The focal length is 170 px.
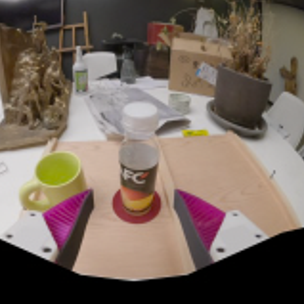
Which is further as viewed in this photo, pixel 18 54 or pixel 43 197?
pixel 18 54

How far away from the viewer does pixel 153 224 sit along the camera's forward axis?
0.272 metres

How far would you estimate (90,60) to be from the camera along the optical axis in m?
1.405

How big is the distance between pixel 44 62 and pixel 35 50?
2.63 inches

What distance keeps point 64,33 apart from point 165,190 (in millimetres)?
2378

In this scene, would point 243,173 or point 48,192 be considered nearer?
point 48,192

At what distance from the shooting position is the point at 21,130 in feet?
1.229

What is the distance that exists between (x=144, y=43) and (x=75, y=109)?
6.080 feet

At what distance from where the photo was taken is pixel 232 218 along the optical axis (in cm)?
9.8

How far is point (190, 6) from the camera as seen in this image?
69.32 inches

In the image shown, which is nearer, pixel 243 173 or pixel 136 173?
pixel 136 173

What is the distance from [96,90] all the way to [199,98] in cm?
49.4

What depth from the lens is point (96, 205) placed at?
11.29 inches

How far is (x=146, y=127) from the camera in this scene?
6.66 inches

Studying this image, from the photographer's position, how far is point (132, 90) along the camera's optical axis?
0.724 m

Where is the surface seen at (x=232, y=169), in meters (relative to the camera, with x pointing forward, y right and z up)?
(0.394, 0.207, -0.050)

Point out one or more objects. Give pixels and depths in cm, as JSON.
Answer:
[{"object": "yellow-green mug", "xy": [54, 174], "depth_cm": 25.9}, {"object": "round red coaster", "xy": [136, 218], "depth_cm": 27.6}, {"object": "small bottle", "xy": [81, 79], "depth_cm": 62.7}, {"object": "cardboard box", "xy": [199, 62], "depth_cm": 69.4}, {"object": "tan mat", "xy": [207, 184], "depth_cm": 35.1}, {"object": "plastic bottle", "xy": [138, 153], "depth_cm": 18.8}]

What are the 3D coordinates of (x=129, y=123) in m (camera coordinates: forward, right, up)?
(0.167, -0.023, 0.029)
